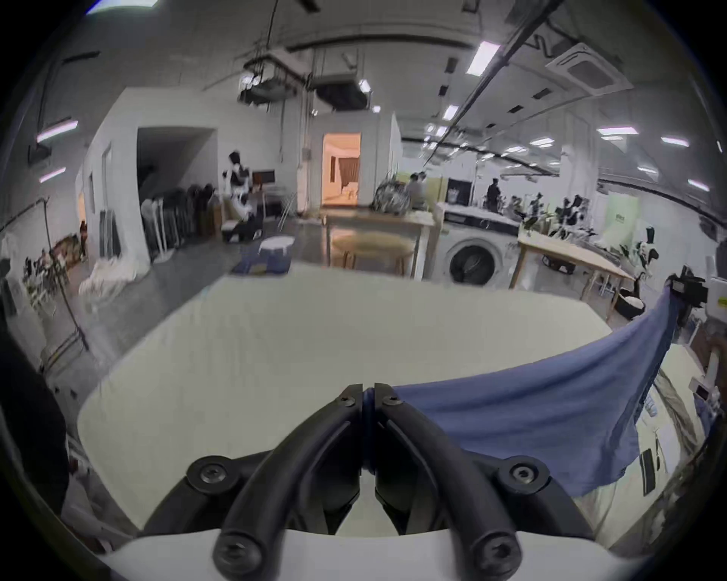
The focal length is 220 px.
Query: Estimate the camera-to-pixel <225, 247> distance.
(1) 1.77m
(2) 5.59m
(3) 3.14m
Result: 3
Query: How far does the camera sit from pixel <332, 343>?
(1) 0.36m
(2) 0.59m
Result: 2
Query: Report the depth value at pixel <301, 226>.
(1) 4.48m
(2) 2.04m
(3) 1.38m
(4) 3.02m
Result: 1
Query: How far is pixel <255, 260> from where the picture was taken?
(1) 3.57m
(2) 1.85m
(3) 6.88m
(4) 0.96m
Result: 4
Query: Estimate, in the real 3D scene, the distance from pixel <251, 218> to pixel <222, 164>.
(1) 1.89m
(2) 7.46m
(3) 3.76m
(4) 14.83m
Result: 1
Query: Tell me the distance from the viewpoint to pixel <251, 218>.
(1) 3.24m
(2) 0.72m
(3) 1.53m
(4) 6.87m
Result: 1
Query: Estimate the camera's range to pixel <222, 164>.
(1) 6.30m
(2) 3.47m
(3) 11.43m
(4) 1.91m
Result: 2
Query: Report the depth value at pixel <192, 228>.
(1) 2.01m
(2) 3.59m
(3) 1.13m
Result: 2
